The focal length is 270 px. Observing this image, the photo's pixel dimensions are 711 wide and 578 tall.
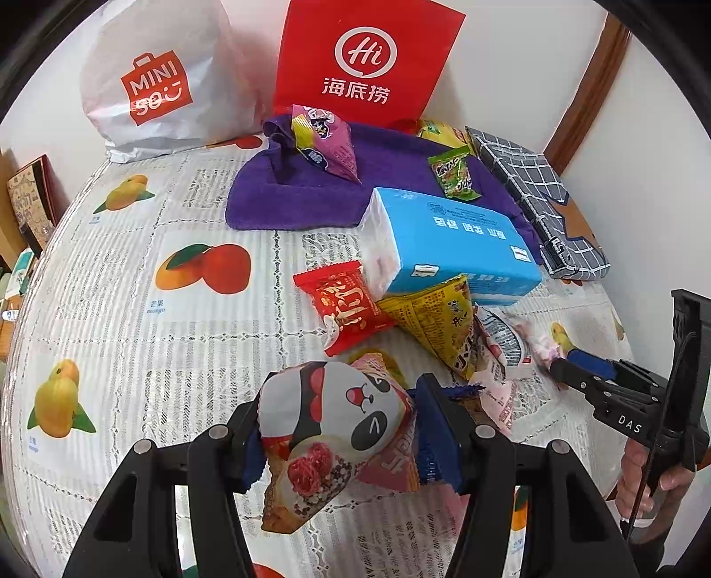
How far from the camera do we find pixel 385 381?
91 mm

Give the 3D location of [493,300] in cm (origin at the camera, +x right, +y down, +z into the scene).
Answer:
(13.5, -0.8, 23.3)

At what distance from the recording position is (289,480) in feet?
0.222

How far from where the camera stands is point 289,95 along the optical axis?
0.291 m

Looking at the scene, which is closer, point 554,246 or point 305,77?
point 305,77

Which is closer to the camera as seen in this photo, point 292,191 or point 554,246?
point 292,191

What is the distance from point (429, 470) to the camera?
0.472 feet

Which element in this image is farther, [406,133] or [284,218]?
[406,133]

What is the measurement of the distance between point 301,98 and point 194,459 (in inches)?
16.44

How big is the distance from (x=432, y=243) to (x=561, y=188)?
530 mm

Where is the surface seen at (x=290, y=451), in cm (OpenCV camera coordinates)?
(-1.8, 4.3, 7.2)

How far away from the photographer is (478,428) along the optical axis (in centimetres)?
7.1

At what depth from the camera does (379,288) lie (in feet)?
0.664

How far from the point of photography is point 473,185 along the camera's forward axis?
36.9 cm

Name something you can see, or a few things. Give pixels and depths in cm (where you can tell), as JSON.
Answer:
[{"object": "fruit-print cloth", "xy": [133, 289], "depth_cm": 17.0}, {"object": "red packet", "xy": [347, 306], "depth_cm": 18.1}, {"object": "white Miniso bag", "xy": [150, 84]}, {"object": "blue tissue pack", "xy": [449, 240], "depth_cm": 18.9}, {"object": "panda snack bag", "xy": [329, 427], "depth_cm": 7.6}, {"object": "purple snack", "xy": [324, 142], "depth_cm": 25.7}]

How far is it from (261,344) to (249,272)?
0.064 metres

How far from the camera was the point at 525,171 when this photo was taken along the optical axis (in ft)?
1.412

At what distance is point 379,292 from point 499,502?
0.554ft
